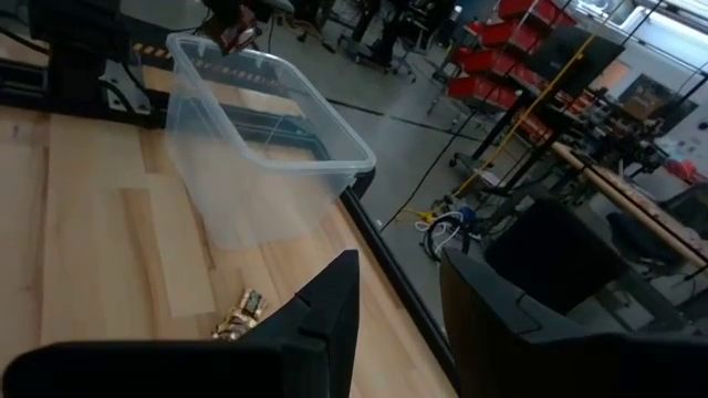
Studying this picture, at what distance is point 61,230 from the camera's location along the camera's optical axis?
34.4 cm

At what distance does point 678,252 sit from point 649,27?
3.042m

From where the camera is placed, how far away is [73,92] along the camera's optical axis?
44.5cm

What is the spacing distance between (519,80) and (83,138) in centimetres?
338.3

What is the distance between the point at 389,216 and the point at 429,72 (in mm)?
3416

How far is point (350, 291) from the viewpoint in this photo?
0.078 m

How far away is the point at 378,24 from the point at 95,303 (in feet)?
16.333

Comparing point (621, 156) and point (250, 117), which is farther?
point (621, 156)

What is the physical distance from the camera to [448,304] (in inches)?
3.59

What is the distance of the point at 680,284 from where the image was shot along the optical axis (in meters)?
2.299

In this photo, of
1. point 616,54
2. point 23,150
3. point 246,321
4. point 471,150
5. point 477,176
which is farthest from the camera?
point 471,150

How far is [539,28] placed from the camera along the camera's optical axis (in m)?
3.684

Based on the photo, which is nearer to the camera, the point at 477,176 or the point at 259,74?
the point at 259,74

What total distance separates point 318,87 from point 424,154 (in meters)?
1.169

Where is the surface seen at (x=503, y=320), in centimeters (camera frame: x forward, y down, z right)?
(6.4, 2.1, 2.6)

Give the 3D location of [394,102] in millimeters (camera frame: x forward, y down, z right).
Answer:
(4141, -1138, 429)

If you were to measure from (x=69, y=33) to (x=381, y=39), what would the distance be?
15.100ft

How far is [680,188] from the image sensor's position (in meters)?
3.290

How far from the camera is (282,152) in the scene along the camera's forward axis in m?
0.624

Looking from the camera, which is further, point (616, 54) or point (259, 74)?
point (616, 54)

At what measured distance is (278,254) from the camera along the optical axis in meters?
0.460

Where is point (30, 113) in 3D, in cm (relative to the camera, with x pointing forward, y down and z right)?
(42.6, -10.5, -39.1)

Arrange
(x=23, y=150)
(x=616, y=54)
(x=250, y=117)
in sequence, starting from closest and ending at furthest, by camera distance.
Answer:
(x=23, y=150), (x=250, y=117), (x=616, y=54)
